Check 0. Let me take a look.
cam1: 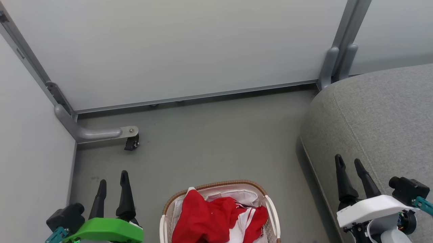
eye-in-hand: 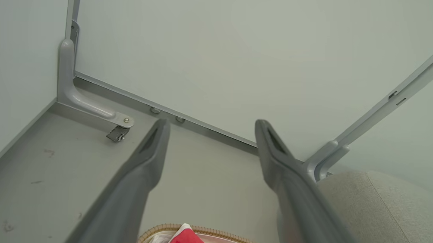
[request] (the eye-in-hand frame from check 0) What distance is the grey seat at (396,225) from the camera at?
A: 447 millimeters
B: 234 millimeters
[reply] A
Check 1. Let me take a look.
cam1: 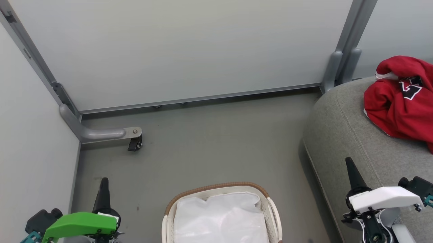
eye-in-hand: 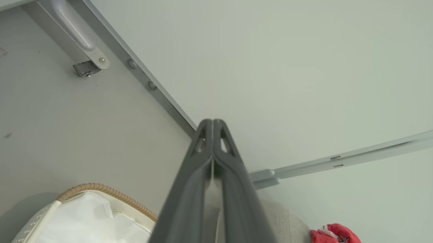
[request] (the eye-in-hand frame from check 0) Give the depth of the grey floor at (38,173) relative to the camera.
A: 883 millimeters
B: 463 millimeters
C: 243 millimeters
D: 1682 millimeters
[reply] B
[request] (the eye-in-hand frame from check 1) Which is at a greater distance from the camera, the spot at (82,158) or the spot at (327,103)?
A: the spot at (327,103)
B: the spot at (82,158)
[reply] A
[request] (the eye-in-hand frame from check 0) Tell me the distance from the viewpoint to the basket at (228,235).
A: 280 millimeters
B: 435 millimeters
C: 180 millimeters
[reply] B
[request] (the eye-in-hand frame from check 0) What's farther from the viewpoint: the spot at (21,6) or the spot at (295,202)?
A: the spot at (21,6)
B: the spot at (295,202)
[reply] A
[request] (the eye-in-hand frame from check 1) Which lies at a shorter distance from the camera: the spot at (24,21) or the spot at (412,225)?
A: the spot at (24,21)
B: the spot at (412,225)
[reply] A
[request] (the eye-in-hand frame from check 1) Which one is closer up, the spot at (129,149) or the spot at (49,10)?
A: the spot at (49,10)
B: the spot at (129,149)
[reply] A
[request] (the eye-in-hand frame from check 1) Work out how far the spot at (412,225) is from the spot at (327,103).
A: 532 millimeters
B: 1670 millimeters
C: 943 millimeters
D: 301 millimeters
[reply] C
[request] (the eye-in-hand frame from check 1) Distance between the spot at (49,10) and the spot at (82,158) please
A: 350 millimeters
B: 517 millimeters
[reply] A
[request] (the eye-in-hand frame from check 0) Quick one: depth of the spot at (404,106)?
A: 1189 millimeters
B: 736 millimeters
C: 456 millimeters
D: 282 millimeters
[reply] B
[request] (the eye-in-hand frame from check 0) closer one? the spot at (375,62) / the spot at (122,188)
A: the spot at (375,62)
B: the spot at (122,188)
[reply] B
